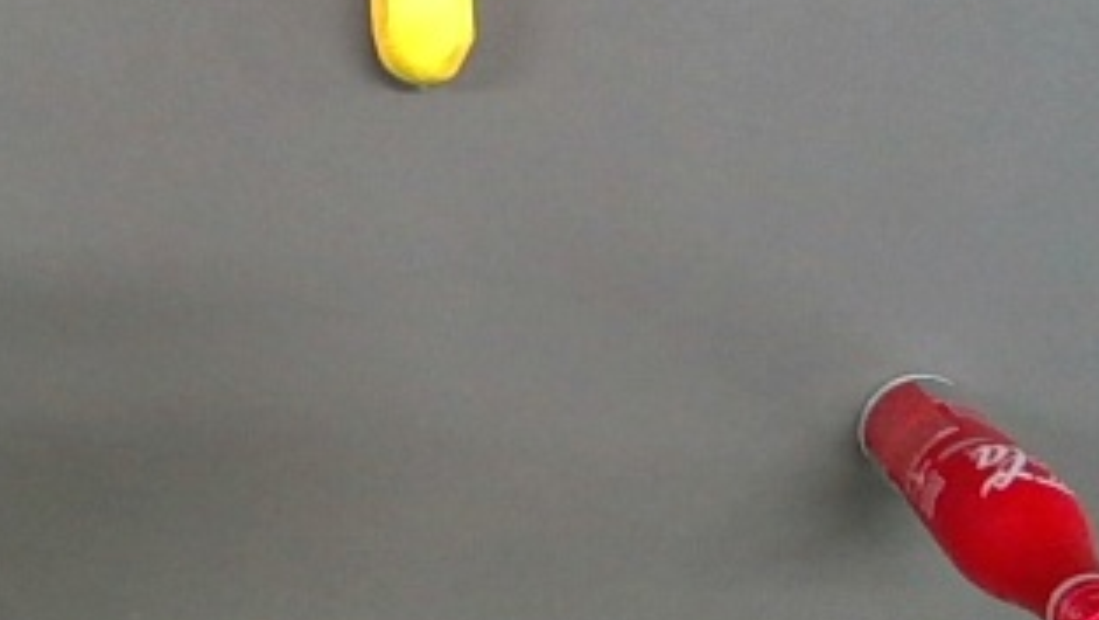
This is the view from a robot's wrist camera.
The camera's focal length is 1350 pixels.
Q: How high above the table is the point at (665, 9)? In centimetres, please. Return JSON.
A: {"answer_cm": 0.0}
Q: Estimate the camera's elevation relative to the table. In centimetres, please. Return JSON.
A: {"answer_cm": 58.6}
